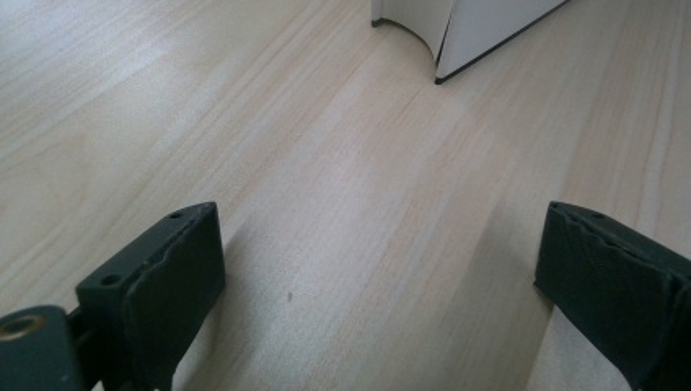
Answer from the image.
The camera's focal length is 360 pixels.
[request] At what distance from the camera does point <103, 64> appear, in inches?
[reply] 5.5 inches
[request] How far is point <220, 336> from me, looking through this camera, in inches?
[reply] 3.7 inches
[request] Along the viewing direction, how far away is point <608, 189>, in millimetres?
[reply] 114 millimetres
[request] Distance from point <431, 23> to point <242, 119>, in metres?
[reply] 0.080 metres
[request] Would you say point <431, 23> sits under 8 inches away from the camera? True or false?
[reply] True
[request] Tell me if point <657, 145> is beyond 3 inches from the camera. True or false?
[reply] True
